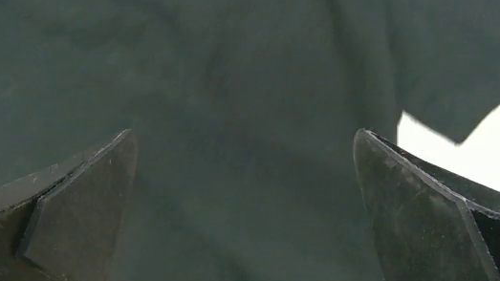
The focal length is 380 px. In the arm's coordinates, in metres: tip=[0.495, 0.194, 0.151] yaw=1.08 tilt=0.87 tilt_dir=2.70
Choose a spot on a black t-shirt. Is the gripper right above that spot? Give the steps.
Black t-shirt: at (247, 11)
Going straight down, the gripper lands at: (254, 117)
Error right in the picture ≈ -0.006 m
Error up in the picture ≈ 0.079 m
Picture right, in the arm's axes = (cos(yaw), sin(yaw)) = (cos(1.08), sin(1.08)) = (0.471, 0.882)
Picture up, in the arm's axes = (-sin(yaw), cos(yaw)) = (-0.882, 0.471)
Move = error right × picture right + error up × picture up = -0.006 × (0.471, 0.882) + 0.079 × (-0.882, 0.471) = (-0.073, 0.032) m
Target = tip + move = (0.495, 0.194) + (-0.073, 0.032) = (0.422, 0.226) m
Distance to move = √((-0.073)² + 0.032²) = 0.080 m
Lined up (within 0.02 m)? 0.080 ≥ 0.02, so no
